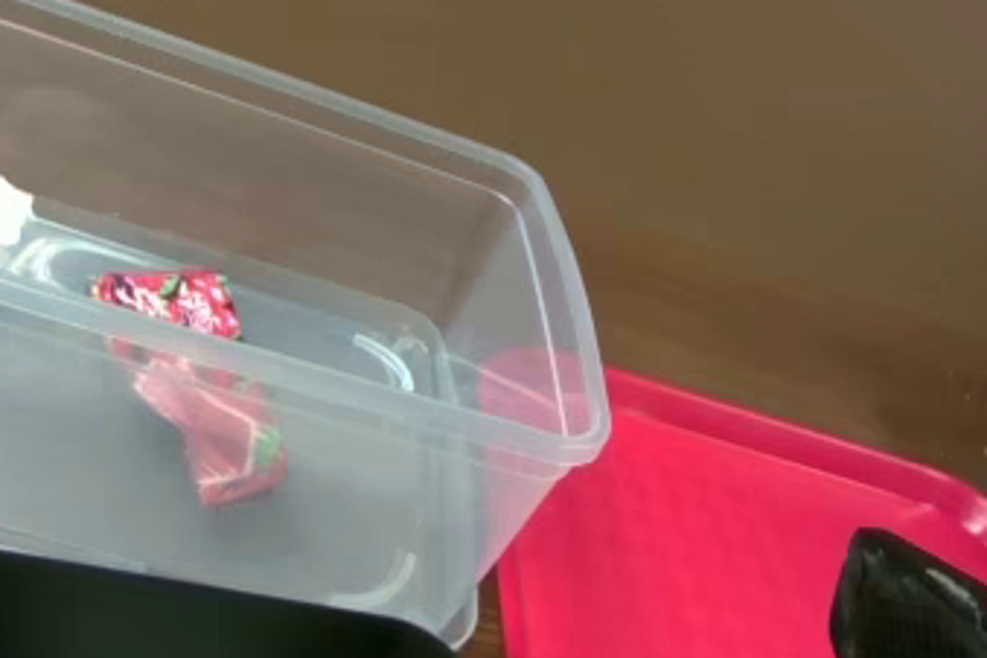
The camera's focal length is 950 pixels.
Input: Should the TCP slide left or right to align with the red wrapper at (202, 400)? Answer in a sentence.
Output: To reach the red wrapper at (202, 400), the hand has to go left.
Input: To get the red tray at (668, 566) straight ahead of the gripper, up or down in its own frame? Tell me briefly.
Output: Shift down.
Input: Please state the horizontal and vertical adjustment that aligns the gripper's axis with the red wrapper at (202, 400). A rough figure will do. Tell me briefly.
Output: Go 5 centimetres to the left and 7 centimetres down.
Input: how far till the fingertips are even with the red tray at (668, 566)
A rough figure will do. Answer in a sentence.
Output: Moving straight along its axis, the tool tip reaches the level of the red tray at (668, 566) after 21 centimetres.
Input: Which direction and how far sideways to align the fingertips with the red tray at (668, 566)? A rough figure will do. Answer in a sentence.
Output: The side-to-side move that centers the gripper on the red tray at (668, 566) is 11 centimetres to the right.
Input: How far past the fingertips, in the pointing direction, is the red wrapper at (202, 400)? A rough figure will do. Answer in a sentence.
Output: To be level with the red wrapper at (202, 400), the gripper must still advance 13 centimetres.
